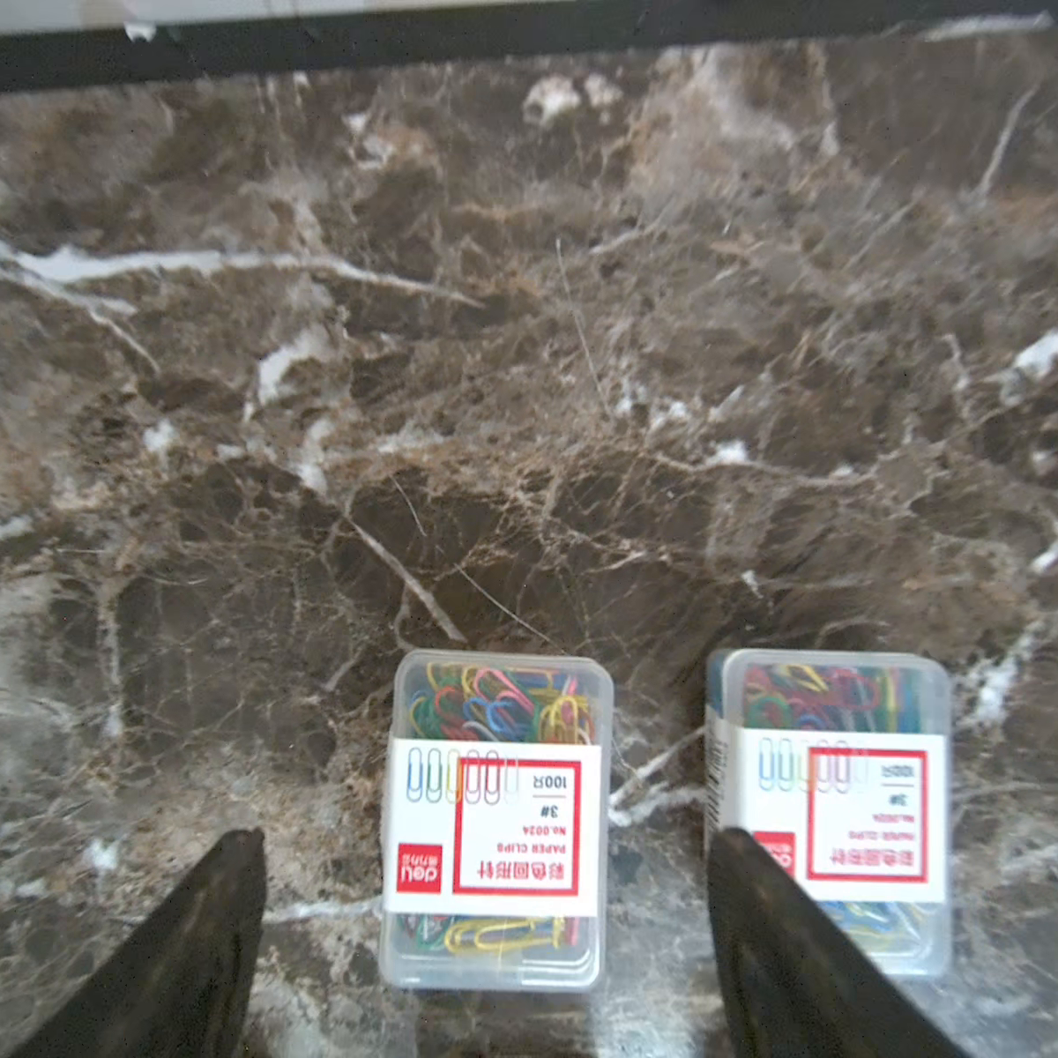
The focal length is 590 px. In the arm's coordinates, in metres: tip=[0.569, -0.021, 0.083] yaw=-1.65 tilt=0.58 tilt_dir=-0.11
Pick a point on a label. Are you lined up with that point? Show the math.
Label: pixel (493, 809)
Where the gripper would land: (480, 787)
Offset right in the image ≈ 0.003 m
Offset up in the image ≈ -0.005 m
Image right, in the arm's axes = (cos(yaw), sin(yaw)) = (cos(-1.65), sin(-1.65)) = (-0.079, -0.997)
Image up, in the arm's axes = (-sin(yaw), cos(yaw)) = (0.997, -0.079)
Move = offset right * image right + offset up * image up = 0.003 * (-0.079, -0.997) + (-0.005) * (0.997, -0.079) = (-0.005, -0.003) m
New position = tip + move = (0.569, -0.021) + (-0.005, -0.003) = (0.564, -0.024) m
Length of the move = sqrt((-0.005)^2 + (-0.003)^2) = 0.006 m
Lined up (within 0.02 m)? 0.006 < 0.02, so yes
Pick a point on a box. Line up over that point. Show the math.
Box: pixel (504, 721)
Where the gripper would land: (480, 787)
Offset right in the image ≈ 0.006 m
Offset up in the image ≈ 0.014 m
Image right, in the arm's axes = (cos(yaw), sin(yaw)) = (cos(-1.65), sin(-1.65)) = (-0.079, -0.997)
Image up, in the arm's axes = (-sin(yaw), cos(yaw)) = (0.997, -0.079)
Move = offset right * image right + offset up * image up = 0.006 * (-0.079, -0.997) + 0.014 * (0.997, -0.079) = (0.013, -0.007) m
New position = tip + move = (0.569, -0.021) + (0.013, -0.007) = (0.582, -0.028) m
Length of the move = sqrt(0.013^2 + (-0.007)^2) = 0.015 m
Lined up before the move (within 0.02 m)? 0.015 < 0.02, so yes
